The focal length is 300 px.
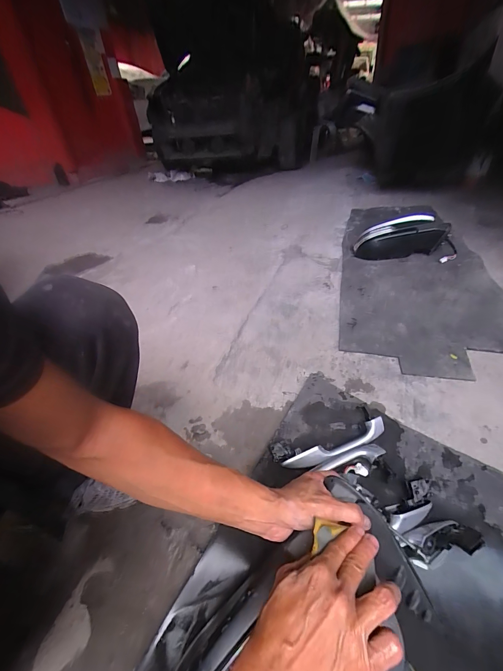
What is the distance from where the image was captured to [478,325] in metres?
0.816

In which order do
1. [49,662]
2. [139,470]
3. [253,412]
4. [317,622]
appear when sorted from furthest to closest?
[253,412]
[49,662]
[139,470]
[317,622]

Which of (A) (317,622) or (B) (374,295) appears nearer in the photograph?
(A) (317,622)

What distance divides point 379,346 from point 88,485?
0.705 m

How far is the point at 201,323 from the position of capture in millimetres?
1001

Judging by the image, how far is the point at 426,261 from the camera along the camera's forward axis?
1.106 metres

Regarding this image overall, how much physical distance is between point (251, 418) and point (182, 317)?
1.709ft

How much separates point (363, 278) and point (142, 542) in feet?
3.170

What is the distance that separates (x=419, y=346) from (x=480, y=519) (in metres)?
0.405

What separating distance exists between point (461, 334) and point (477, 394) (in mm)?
203

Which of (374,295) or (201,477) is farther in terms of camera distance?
(374,295)

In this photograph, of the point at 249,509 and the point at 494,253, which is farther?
the point at 494,253

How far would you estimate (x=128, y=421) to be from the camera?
0.329 metres

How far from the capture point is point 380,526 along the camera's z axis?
36.4 centimetres

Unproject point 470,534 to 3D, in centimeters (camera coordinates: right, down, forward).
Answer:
(32.4, 29.4, 44.0)

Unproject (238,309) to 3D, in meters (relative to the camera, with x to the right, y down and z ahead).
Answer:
(-0.045, -0.090, 1.029)

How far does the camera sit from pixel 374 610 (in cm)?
25.1

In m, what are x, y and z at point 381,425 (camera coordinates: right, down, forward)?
(0.248, 0.172, 0.569)

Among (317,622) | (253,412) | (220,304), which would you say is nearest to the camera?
(317,622)

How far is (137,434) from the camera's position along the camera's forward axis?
1.075ft

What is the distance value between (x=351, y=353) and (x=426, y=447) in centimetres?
27.9

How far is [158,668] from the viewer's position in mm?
360

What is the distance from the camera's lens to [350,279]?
105.6 cm
